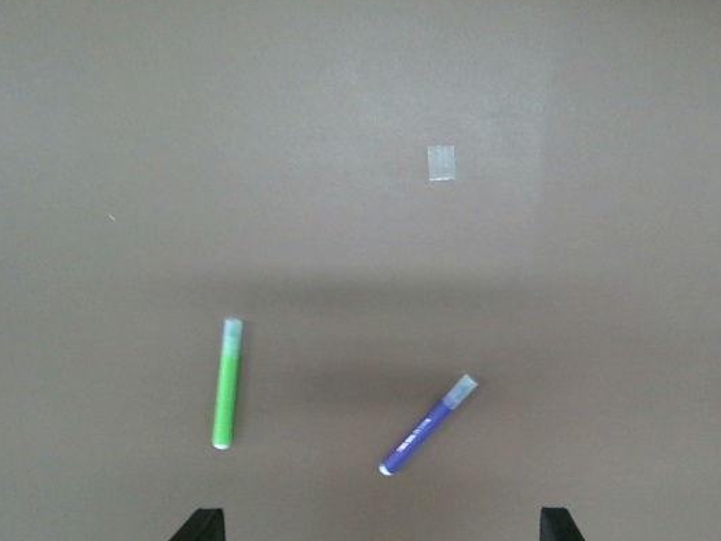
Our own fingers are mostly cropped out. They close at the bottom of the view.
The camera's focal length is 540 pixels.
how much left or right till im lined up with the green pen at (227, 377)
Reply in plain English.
Maybe 17.7 centimetres to the left.

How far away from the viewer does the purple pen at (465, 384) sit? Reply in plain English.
That's 53.9 centimetres.

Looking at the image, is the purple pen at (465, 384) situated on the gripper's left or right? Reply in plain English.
Right, judging by the image.

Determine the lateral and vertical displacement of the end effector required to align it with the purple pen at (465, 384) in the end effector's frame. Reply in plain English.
You'd move 5.9 centimetres to the right and 3.7 centimetres down.

